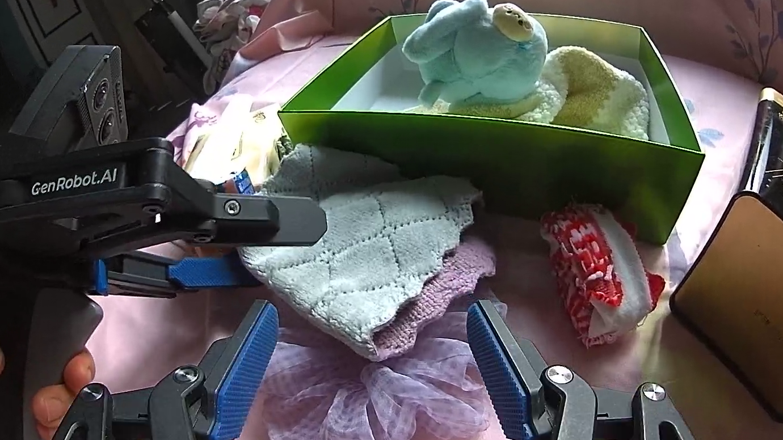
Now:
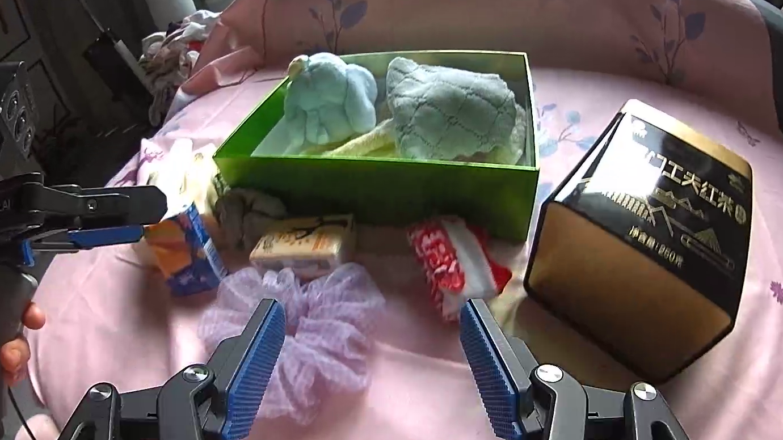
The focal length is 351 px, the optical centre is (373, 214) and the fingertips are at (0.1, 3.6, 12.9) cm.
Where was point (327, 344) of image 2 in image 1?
[436, 373]
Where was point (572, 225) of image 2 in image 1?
[761, 226]
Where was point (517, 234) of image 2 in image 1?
[657, 234]
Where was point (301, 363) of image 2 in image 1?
[399, 402]
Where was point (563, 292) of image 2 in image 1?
[716, 311]
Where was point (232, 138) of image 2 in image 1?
[303, 92]
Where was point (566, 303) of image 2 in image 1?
[714, 324]
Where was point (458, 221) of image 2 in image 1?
[606, 213]
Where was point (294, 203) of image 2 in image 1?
[383, 175]
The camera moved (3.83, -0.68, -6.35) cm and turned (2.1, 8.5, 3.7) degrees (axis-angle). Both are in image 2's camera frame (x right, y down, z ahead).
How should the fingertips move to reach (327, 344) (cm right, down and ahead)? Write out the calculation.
Same point in image 1: (436, 373)
Lens distortion: too large to triangulate
Depth ≈ 18.8 cm
Right of the camera ≈ -2.6 cm
Down from the camera ≈ 7.4 cm
Offset = (right, down, depth) − fingertips = (-2.6, 7.4, 18.8) − (0.1, 3.6, 12.9) = (-2.7, 3.8, 5.9) cm
Between the fingers? no
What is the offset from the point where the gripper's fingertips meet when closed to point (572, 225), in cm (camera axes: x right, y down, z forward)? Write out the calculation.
Same point in image 1: (761, 226)
Lens distortion: too large to triangulate
Depth ≈ 15.2 cm
Right of the camera ≈ 9.8 cm
Down from the camera ≈ 0.6 cm
Offset = (right, down, depth) − fingertips = (9.8, 0.6, 15.2) − (0.1, 3.6, 12.9) = (9.7, -3.0, 2.3) cm
Between the fingers? no
